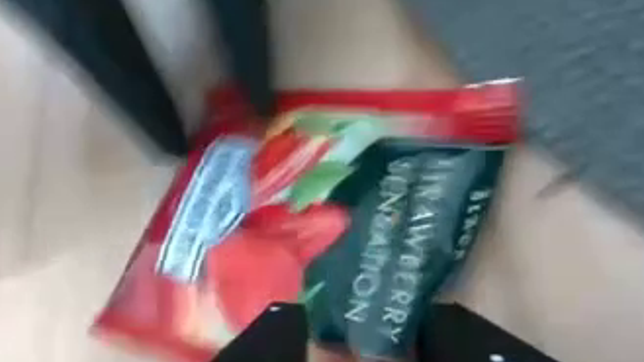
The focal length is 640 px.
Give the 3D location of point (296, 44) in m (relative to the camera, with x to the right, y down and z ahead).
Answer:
(-0.006, -0.031, 0.146)

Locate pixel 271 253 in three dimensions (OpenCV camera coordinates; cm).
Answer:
(-0.9, 1.3, 11.6)

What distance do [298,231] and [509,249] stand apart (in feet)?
0.120

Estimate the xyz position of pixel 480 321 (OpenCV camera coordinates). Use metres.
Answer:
(0.023, 0.020, 0.093)

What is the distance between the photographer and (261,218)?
0.121m

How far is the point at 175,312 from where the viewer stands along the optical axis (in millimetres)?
123

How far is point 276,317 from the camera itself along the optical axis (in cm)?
9.5

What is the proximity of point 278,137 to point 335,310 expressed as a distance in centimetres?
3.8

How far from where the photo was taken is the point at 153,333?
126mm

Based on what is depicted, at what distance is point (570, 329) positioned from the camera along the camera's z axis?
0.101 metres

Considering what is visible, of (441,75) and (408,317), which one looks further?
(441,75)

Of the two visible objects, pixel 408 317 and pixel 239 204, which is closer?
pixel 408 317

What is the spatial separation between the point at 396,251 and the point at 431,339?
0.017 meters

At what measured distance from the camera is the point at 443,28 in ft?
0.419

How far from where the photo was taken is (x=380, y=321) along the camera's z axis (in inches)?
4.06

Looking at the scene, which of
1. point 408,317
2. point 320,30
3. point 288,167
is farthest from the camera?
point 320,30

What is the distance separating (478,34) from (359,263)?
0.050 meters

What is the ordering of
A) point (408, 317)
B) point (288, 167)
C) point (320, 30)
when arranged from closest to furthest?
point (408, 317), point (288, 167), point (320, 30)

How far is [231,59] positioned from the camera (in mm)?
126

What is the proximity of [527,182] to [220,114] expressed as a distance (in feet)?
0.217

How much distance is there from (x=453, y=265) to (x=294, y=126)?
0.043 metres

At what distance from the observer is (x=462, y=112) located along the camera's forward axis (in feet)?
0.377

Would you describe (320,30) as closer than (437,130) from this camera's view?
No
